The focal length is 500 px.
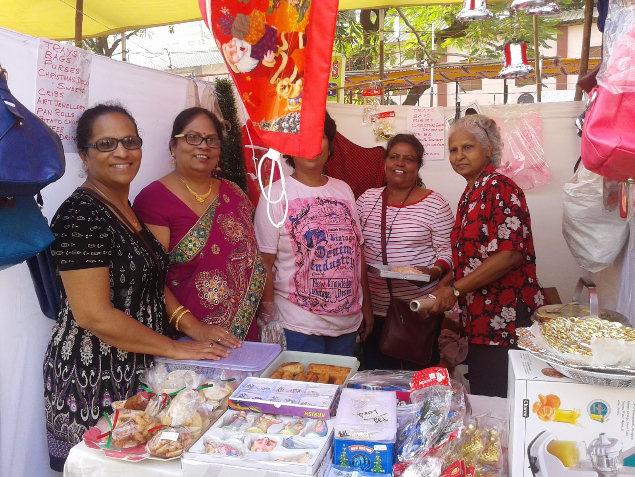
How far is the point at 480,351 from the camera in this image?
2258mm

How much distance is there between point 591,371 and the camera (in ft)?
3.63

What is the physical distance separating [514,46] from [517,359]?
434 centimetres

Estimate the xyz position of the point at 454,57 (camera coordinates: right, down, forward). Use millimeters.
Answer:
(3951, -5212, 14430)

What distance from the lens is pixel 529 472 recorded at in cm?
118

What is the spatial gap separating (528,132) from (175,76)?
264 cm

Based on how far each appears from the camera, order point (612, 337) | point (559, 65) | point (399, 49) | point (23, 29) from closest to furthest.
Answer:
point (612, 337) < point (23, 29) < point (559, 65) < point (399, 49)

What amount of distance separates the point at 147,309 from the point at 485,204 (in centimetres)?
148

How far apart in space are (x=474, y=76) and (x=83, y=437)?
7838 mm

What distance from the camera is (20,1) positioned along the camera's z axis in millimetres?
3447

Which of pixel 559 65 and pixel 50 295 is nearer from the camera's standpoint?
pixel 50 295

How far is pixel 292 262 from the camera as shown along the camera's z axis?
2.36 metres

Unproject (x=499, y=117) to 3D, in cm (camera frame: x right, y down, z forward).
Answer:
(143, -95, 392)

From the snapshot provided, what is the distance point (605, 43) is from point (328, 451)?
135 centimetres

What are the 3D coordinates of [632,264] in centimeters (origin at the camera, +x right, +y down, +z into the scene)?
(140, 12, 222)

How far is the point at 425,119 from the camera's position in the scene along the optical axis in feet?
13.3

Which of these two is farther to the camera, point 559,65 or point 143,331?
point 559,65

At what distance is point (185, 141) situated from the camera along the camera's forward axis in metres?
2.16

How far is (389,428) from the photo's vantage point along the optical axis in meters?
1.23

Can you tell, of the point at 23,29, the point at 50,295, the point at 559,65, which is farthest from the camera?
the point at 559,65

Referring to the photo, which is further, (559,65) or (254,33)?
(559,65)

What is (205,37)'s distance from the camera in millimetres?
7004

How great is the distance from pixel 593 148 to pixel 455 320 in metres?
2.22
